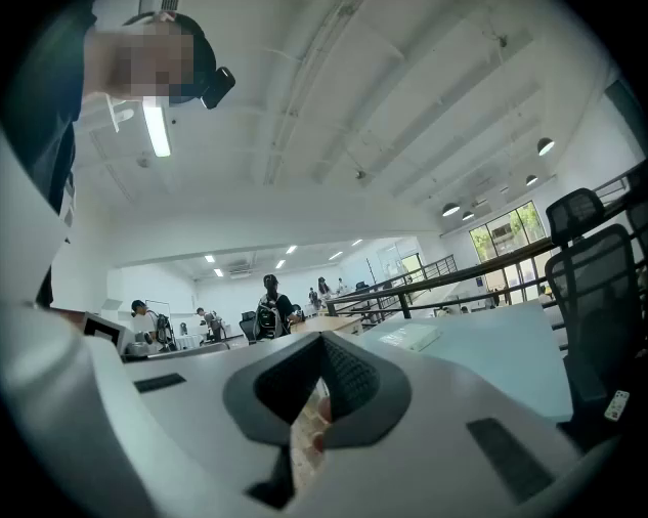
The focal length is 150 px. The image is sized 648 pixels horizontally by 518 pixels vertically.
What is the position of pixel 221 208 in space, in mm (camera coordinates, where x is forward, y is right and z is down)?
(2228, -1724, -849)

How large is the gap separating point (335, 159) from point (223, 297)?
619.4cm

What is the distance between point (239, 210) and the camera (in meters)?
2.354

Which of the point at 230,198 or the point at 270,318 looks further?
the point at 230,198

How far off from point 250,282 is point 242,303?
954 mm

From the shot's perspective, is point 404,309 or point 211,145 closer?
point 404,309

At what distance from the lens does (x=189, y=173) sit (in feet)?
6.146

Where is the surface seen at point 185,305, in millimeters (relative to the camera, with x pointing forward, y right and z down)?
(4316, -4985, 1720)

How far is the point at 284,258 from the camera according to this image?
19.257 ft

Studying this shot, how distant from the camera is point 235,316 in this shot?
5.469 m

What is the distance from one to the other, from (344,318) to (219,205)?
270.6 centimetres

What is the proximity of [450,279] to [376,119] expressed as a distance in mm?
3002

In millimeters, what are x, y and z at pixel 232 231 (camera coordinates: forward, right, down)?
(2214, -1452, -428)

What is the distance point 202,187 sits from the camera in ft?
7.047

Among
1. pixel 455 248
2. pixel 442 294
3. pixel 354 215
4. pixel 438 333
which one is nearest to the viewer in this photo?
pixel 438 333

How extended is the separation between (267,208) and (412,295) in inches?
181.39

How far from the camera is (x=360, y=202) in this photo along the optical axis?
407.4 cm

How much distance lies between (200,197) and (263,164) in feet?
4.080

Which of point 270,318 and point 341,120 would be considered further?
point 341,120

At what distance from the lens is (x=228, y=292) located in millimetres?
5614

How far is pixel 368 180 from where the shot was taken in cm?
392.1

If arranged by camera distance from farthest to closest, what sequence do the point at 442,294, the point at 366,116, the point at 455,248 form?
the point at 455,248 → the point at 442,294 → the point at 366,116

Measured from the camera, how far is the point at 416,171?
12.945ft
